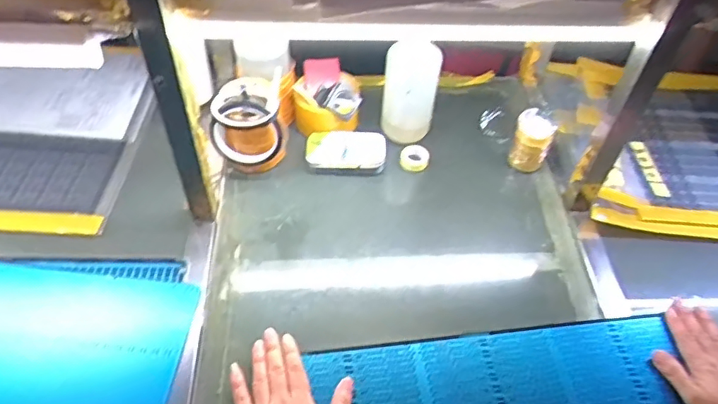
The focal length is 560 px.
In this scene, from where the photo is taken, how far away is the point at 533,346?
0.64m

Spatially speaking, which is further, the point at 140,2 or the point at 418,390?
the point at 418,390

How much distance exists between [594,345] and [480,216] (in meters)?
0.23

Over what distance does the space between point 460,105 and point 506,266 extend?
0.27 metres

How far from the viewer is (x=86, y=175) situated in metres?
0.78

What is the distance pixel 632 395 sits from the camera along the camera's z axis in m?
0.61

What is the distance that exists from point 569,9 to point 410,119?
29.3 centimetres

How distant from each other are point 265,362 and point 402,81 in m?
0.40

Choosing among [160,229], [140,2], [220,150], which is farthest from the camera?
[160,229]

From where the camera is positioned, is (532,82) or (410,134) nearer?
(410,134)

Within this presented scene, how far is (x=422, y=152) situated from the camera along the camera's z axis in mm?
823

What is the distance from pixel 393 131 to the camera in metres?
0.83

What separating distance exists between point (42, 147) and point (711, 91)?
3.539ft

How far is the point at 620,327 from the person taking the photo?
2.164 feet

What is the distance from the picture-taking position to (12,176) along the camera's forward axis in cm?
78.3

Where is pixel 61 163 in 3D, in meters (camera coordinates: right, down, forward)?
(-0.422, -0.055, 0.792)

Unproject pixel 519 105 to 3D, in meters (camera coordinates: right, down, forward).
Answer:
(0.269, -0.162, 0.938)

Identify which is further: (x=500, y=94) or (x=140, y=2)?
(x=500, y=94)

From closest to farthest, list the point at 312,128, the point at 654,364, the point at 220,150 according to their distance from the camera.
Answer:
the point at 654,364, the point at 220,150, the point at 312,128

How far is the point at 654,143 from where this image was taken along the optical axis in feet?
2.84

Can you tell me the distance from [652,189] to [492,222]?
0.784ft

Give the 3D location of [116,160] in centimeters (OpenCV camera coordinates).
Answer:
(-34.8, -5.9, 80.1)

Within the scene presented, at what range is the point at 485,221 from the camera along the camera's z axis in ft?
2.63
